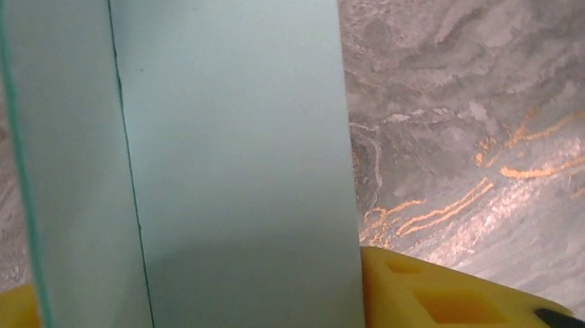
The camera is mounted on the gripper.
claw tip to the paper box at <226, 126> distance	4.1 centimetres.
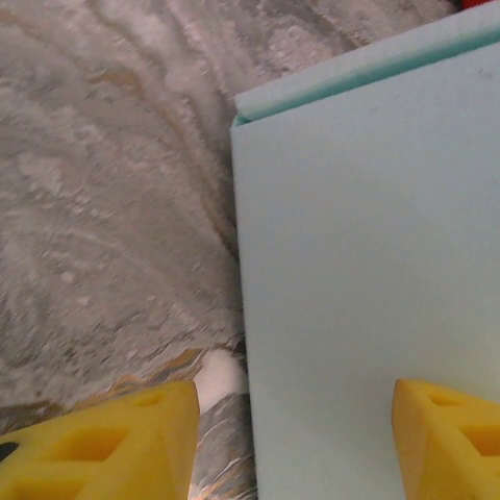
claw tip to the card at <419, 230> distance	4.9 centimetres.
